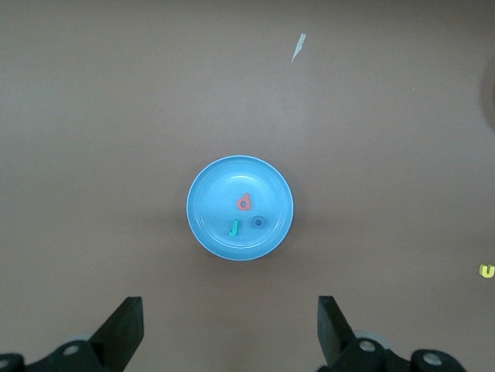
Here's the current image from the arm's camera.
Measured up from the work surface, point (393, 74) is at 0.0 centimetres.
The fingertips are 41.8 centimetres off the work surface.
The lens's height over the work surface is 57.4 centimetres.
